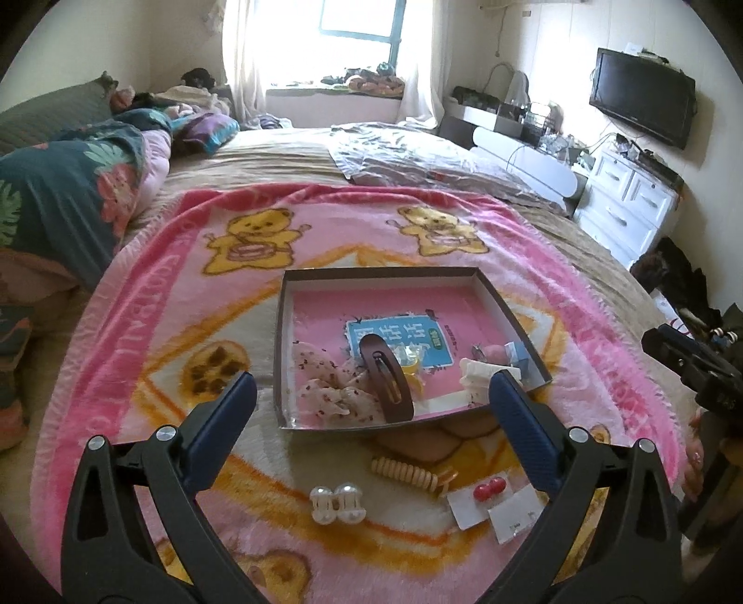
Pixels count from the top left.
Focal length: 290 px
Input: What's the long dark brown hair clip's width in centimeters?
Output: 3.4 cm
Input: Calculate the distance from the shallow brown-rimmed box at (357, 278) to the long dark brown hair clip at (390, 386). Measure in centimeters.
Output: 18.2 cm
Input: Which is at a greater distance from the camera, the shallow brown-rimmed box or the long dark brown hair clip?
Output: The shallow brown-rimmed box
